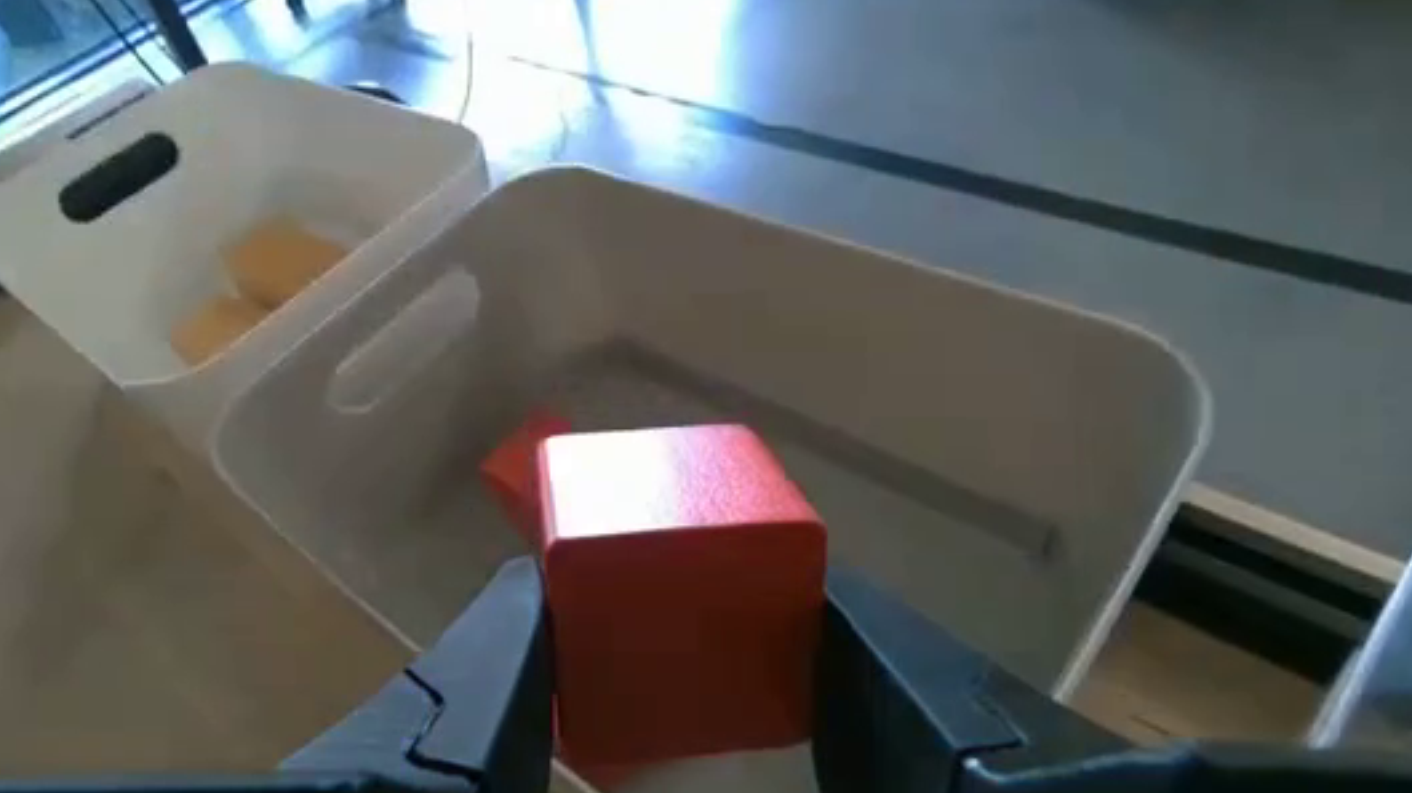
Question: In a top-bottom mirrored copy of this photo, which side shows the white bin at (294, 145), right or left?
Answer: Left

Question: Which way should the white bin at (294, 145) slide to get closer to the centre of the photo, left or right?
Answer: Right

